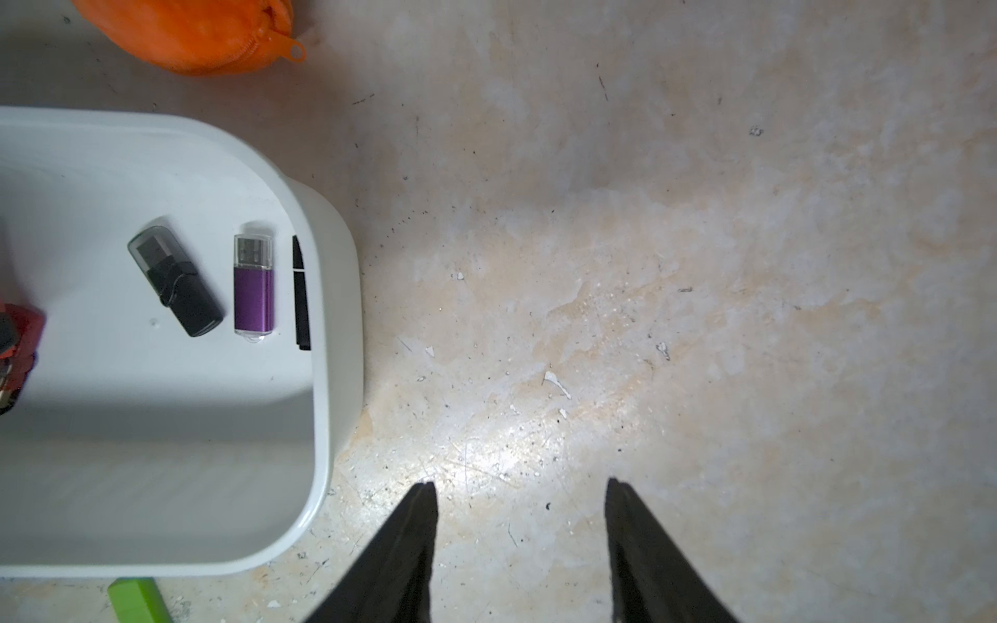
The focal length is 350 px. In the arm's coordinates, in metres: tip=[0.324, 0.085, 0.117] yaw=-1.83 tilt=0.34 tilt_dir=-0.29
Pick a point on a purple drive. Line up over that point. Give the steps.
Purple drive: pixel (254, 247)
Where the gripper would land: (507, 375)
Offset right in the image ≈ -0.133 m
Offset up in the image ≈ 0.067 m
Image right, in the arm's axes = (cos(yaw), sin(yaw)) = (cos(-1.83), sin(-1.83)) = (-0.256, -0.967)
Image up, in the arm's axes = (-sin(yaw), cos(yaw)) = (0.967, -0.256)
Move = offset right × image right + offset up × image up = -0.133 × (-0.256, -0.967) + 0.067 × (0.967, -0.256) = (0.099, 0.111) m
Goal = tip + move = (0.324, 0.085) + (0.099, 0.111) = (0.423, 0.196) m
Length of the move = √(0.099² + 0.111²) = 0.149 m
Already lined up (within 0.02 m)? 0.149 ≥ 0.02, so no
